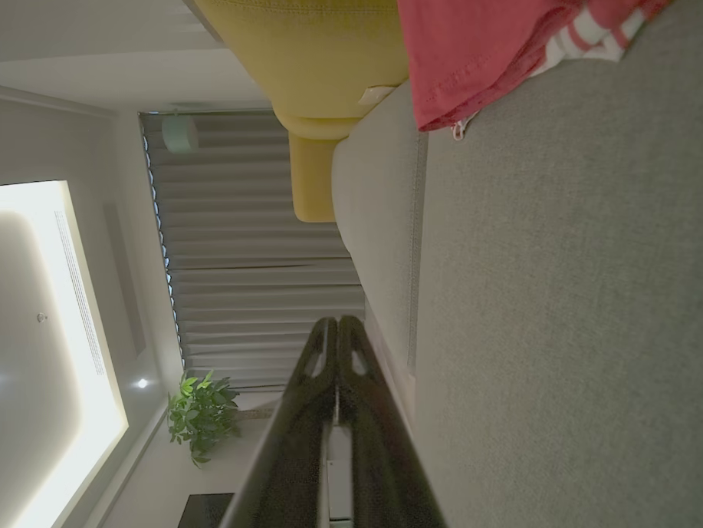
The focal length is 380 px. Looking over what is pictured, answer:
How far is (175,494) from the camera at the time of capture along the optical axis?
2823 mm

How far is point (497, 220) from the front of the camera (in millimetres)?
234

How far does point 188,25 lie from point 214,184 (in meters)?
2.164

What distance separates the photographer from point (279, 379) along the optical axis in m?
4.240

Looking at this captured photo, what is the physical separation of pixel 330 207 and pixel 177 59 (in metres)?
1.442

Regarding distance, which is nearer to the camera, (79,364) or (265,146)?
(79,364)

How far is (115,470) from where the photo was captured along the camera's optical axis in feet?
9.698

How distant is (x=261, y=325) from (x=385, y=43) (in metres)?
3.800

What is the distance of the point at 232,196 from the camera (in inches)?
146.77

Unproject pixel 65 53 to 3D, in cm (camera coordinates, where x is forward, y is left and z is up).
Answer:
(161.9, 124.2, 91.8)

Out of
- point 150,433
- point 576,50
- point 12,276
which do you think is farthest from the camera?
point 150,433

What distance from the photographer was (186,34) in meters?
1.643

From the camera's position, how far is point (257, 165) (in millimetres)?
3693

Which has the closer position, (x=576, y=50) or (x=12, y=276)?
(x=576, y=50)

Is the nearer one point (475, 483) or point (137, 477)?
point (475, 483)

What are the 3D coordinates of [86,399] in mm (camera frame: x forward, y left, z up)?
(2837, 2148, -1089)

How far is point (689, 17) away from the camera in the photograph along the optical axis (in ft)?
0.398

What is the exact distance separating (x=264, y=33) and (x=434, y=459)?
57.4cm

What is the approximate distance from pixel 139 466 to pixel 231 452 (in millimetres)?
806

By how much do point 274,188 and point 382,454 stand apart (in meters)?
3.855

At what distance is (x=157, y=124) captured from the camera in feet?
11.446

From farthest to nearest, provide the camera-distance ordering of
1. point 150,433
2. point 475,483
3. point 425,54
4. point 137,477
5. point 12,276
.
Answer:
point 150,433 → point 137,477 → point 12,276 → point 475,483 → point 425,54

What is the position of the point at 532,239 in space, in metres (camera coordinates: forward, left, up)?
(0.199, -0.093, 0.012)
